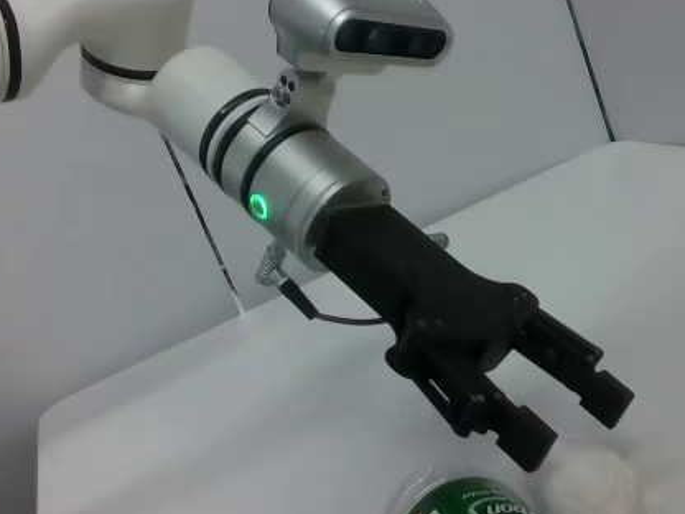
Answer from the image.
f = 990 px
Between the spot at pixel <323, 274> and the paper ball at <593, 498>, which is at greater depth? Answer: spot at pixel <323, 274>
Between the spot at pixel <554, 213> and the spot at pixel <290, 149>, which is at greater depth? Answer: spot at pixel <554, 213>
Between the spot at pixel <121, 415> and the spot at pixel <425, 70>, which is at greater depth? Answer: spot at pixel <425, 70>
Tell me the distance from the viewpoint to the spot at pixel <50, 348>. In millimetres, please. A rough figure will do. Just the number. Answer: 875
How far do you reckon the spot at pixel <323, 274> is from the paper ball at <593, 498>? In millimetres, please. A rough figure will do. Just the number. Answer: 530
